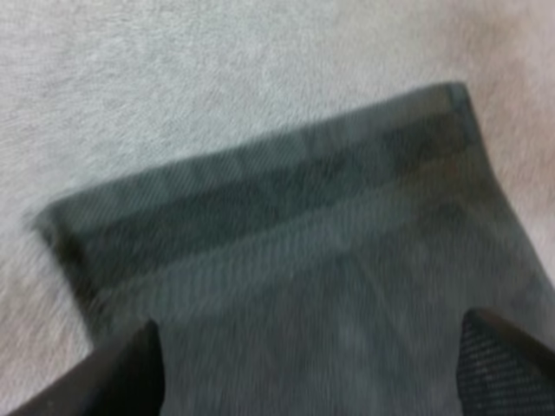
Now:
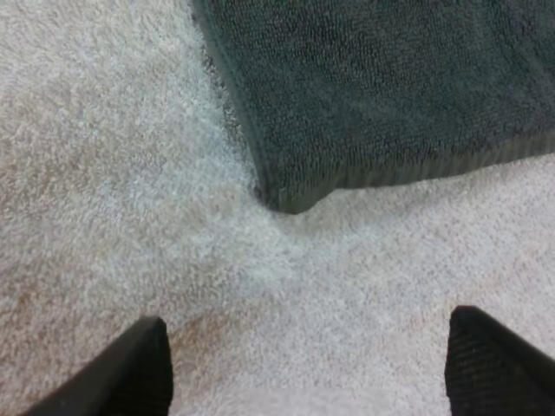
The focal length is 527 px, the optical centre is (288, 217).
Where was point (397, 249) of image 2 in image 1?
out of view
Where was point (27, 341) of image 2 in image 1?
out of view
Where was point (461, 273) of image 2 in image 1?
out of view
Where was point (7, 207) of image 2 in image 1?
out of view
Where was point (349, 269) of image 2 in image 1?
out of view
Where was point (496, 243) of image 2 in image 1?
out of view
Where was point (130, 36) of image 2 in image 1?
out of view
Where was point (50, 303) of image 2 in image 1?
out of view
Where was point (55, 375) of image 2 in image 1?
out of view
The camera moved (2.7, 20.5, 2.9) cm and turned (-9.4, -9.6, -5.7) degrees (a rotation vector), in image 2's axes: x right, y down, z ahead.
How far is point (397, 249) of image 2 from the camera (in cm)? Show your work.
In image 1: out of view, so can't triangulate
Depth: about 24.8 cm
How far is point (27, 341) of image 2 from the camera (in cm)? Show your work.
In image 1: out of view, so can't triangulate
Depth: about 19.8 cm
